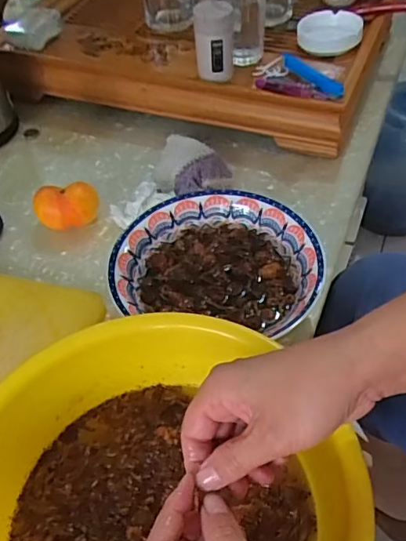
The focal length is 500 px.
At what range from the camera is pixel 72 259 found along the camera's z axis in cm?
59.8

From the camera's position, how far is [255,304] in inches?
18.98

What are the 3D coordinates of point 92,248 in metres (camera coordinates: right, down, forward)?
(-0.129, -0.024, 0.604)

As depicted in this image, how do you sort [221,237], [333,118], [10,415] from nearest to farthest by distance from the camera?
[10,415] < [221,237] < [333,118]

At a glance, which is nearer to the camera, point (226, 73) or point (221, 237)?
point (221, 237)

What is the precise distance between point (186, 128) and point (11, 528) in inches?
21.90

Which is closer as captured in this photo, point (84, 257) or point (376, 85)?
point (84, 257)

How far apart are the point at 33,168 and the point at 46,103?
0.466 ft

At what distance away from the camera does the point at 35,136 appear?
0.768m

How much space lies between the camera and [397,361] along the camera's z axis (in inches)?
10.02

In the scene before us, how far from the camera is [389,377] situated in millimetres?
260

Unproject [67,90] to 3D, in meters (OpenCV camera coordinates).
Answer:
(-0.199, -0.261, 0.785)

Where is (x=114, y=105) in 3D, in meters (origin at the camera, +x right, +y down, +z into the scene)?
(-0.128, -0.236, 0.770)

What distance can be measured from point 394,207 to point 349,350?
3.220 feet

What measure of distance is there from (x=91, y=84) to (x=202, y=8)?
0.195m

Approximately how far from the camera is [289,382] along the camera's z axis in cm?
25.4

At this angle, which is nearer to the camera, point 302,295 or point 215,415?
point 215,415

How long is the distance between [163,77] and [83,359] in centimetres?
46.2

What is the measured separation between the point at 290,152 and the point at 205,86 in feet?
0.460

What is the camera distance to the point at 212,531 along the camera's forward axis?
248 millimetres

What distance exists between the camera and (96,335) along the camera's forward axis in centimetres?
39.1

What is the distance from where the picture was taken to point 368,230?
1.189m

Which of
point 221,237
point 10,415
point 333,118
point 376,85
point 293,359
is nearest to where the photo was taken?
point 293,359
